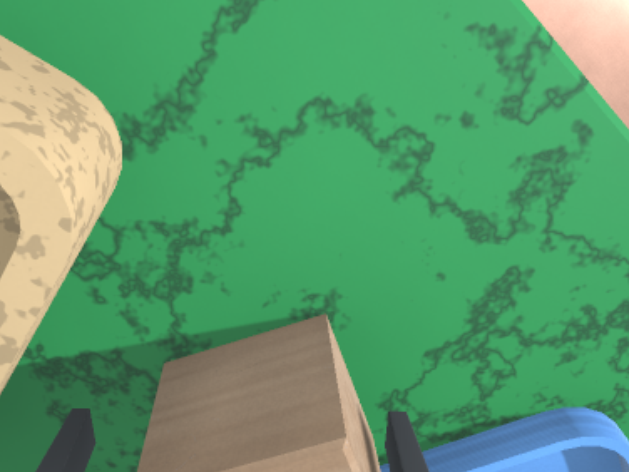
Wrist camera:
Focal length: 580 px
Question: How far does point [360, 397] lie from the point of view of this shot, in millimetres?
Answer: 153 millimetres.

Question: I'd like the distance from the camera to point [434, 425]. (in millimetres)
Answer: 159 millimetres.

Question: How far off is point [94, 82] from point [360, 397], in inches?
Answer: 3.9 inches.

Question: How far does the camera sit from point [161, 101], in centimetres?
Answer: 11.6 centimetres.

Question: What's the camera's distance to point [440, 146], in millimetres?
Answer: 125 millimetres.

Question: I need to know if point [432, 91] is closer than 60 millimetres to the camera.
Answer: No.

